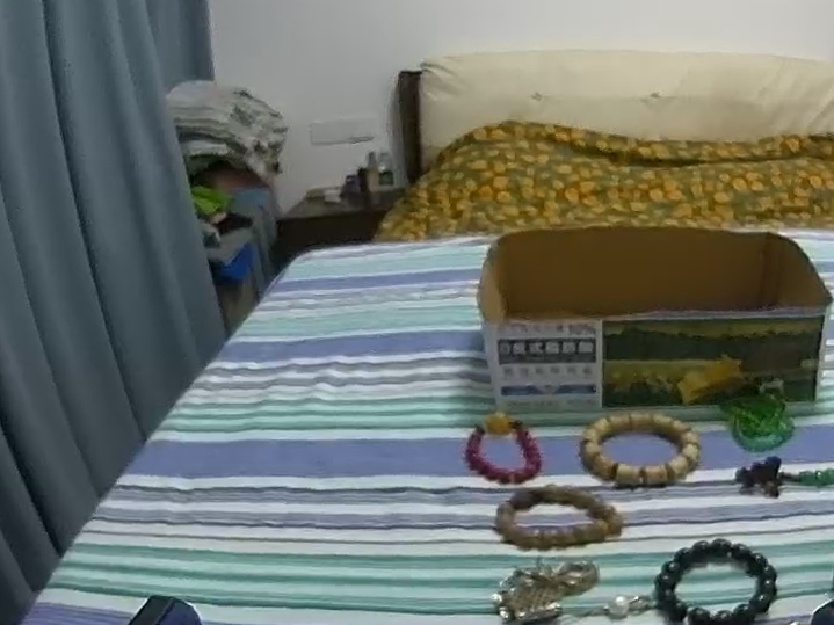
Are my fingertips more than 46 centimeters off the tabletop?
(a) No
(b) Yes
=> a
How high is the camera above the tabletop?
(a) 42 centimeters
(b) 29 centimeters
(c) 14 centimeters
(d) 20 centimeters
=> b
